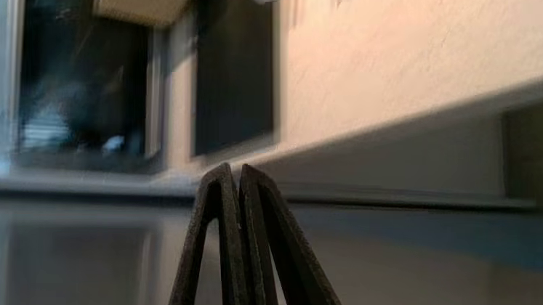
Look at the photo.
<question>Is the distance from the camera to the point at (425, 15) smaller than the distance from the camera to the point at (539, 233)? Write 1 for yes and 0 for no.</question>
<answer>1</answer>
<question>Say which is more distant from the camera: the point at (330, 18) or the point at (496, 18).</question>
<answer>The point at (330, 18) lies farther out.</answer>
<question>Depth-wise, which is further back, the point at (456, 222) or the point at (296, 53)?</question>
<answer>The point at (456, 222), I'd say.</answer>
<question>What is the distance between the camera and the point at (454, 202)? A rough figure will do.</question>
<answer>Approximately 103 cm.</answer>
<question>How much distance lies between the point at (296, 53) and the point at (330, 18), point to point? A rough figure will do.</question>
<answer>Straight line: 6 cm.</answer>
